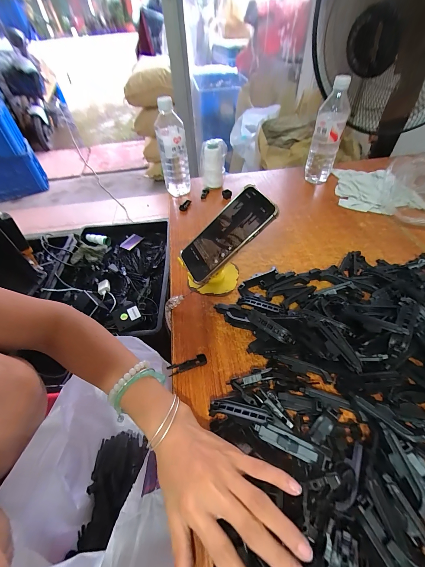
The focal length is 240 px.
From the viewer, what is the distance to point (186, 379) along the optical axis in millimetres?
328

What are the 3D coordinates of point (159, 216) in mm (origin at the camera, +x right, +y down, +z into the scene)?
(-371, -472, 1687)

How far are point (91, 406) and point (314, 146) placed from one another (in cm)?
76.5

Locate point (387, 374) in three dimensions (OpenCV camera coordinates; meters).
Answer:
(0.209, 0.108, 0.286)

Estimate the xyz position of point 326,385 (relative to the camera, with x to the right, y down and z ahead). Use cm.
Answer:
(14.8, 13.2, 31.3)

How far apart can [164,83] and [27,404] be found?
73.08 inches

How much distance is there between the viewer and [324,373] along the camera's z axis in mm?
309

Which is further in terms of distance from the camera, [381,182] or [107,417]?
[381,182]

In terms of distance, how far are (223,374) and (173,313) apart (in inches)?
5.17

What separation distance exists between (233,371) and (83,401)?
0.275 m

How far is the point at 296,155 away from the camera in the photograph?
0.930m

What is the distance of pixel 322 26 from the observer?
0.687 m

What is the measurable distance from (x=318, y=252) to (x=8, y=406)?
509 millimetres

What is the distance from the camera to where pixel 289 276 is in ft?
1.428

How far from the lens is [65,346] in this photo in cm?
27.8

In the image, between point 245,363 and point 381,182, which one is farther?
point 381,182

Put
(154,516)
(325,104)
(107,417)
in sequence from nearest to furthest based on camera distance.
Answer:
(154,516) < (107,417) < (325,104)

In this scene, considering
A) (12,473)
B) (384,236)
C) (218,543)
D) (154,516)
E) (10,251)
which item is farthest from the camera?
(10,251)

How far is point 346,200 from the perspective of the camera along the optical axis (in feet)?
1.980

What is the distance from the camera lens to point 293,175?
0.696m

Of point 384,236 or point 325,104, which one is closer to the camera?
point 384,236

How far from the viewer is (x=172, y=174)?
606 millimetres

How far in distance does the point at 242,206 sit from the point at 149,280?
0.625 m
